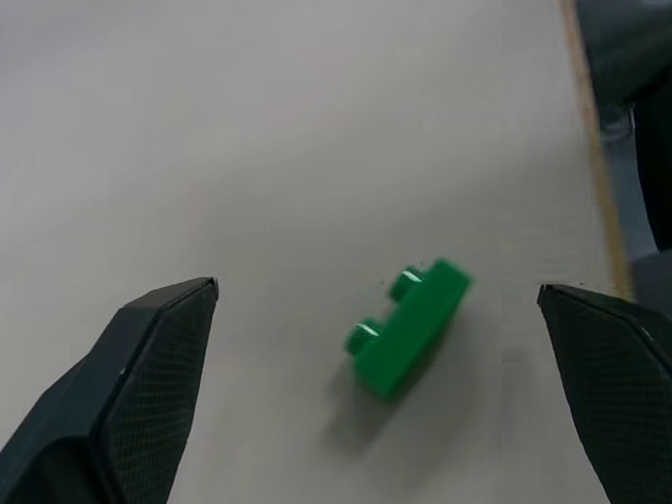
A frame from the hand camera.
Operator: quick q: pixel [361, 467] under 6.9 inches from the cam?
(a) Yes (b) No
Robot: a
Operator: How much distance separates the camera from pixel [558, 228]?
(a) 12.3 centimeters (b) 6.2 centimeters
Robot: a
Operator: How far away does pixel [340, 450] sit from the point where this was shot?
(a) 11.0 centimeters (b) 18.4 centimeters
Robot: a
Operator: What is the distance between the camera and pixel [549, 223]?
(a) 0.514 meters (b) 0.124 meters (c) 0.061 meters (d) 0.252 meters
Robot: b
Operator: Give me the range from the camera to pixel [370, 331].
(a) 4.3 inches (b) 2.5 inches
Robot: a
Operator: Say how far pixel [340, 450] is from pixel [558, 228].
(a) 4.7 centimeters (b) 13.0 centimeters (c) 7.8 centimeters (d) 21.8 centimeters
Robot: c
